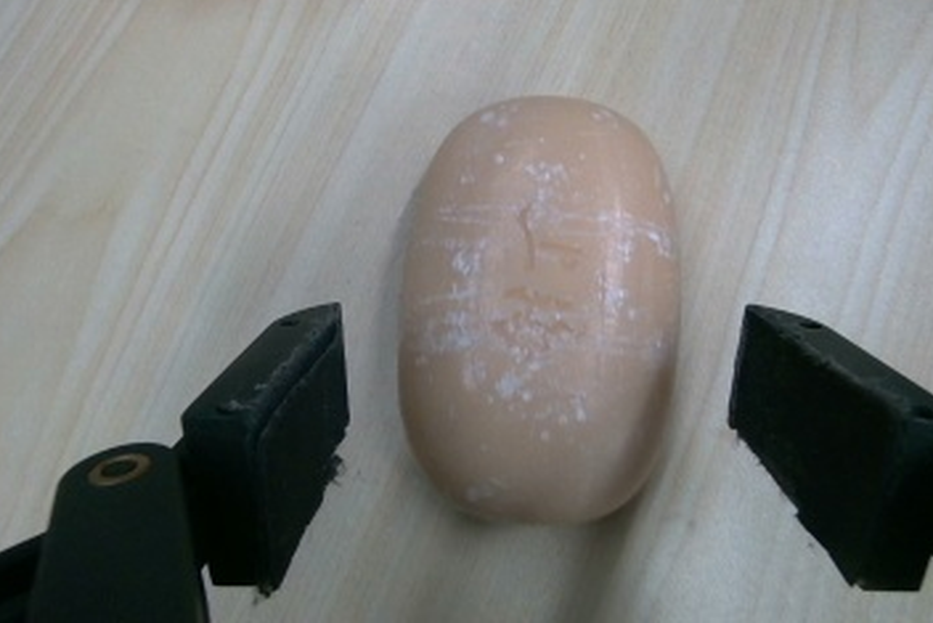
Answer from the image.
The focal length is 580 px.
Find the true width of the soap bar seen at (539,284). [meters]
Approximately 0.056 meters.
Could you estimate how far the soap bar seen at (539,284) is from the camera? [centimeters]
11.3 centimeters or so.
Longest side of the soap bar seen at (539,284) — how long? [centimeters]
Looks like 8.9 centimeters.
